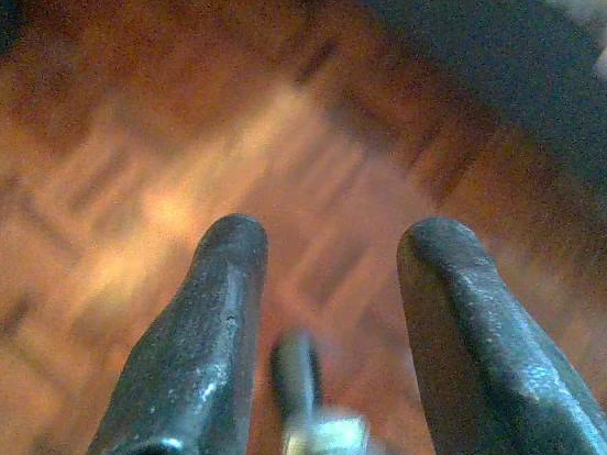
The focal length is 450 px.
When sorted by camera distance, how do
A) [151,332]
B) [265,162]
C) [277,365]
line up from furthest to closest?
[265,162] > [277,365] > [151,332]

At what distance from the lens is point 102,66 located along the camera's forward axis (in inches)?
31.39

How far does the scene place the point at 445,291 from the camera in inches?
2.90

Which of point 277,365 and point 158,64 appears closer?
point 277,365

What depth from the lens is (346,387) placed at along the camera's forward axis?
26.41 inches

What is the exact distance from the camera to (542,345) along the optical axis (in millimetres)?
61

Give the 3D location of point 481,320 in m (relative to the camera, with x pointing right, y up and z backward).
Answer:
(0.026, -0.013, -0.065)

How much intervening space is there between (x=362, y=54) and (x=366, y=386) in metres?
0.582

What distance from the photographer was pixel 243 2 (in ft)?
2.739

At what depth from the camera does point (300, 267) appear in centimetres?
69.8

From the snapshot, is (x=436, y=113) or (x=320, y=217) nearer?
(x=320, y=217)

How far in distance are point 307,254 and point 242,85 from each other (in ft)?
1.100

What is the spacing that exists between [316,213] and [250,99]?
24.6 cm

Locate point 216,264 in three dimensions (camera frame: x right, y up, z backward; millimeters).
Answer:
(-15, -6, -77)

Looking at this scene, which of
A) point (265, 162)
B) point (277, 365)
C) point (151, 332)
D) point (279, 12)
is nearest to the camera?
point (151, 332)

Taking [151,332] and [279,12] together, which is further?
[279,12]

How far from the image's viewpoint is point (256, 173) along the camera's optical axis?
0.743 meters

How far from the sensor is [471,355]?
0.063m

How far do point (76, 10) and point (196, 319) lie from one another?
949mm

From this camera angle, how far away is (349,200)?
2.395 ft

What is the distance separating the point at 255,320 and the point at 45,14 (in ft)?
3.167

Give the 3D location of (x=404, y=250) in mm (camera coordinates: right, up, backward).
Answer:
(23, -5, -102)

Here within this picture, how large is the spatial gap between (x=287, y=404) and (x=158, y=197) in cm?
37.7
